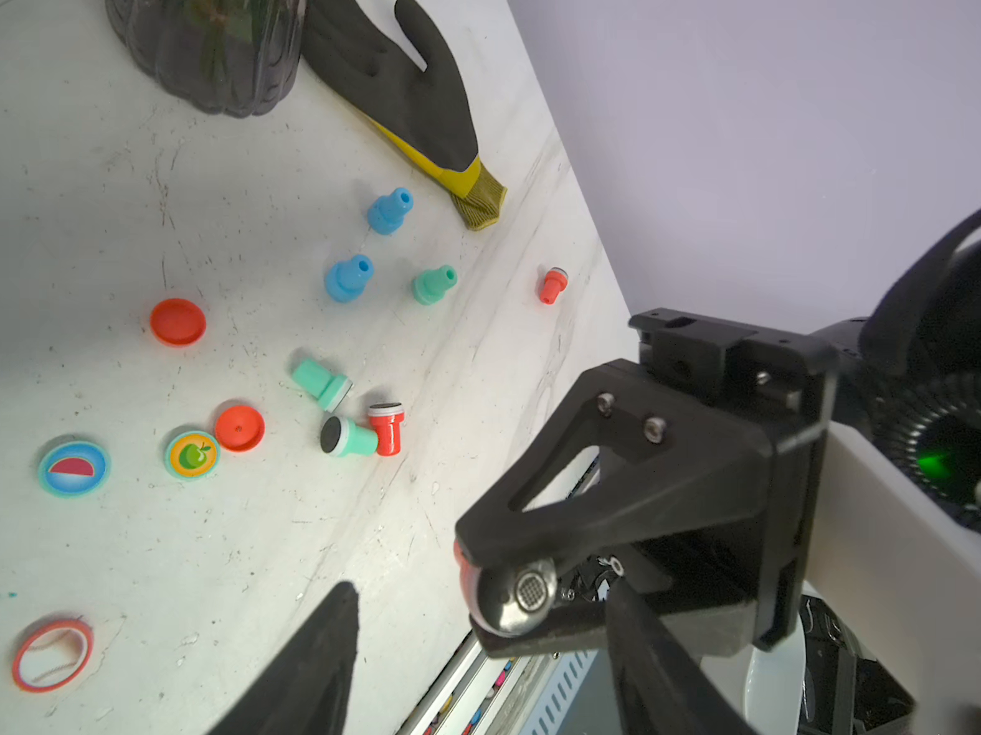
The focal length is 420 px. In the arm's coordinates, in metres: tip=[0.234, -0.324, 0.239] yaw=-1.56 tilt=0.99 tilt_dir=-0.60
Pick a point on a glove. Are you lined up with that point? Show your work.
Glove: pixel (417, 102)
Going straight down, the gripper lands at: (249, 541)
Offset right in the picture ≈ 0.083 m
Offset up in the picture ≈ 0.347 m
Picture right, in the arm's axes = (cos(yaw), sin(yaw)) = (cos(-1.56), sin(-1.56)) = (0.011, -1.000)
Picture up, in the arm's axes = (-sin(yaw), cos(yaw)) = (1.000, 0.011)
Move = offset right × picture right + offset up × picture up = 0.083 × (0.011, -1.000) + 0.347 × (1.000, 0.011) = (0.348, -0.079) m
Goal = tip + move = (0.234, -0.324) + (0.348, -0.079) = (0.582, -0.403) m
Distance to move = √(0.348² + (-0.079)²) = 0.357 m
Lined up (within 0.02 m)? 0.357 ≥ 0.02, so no
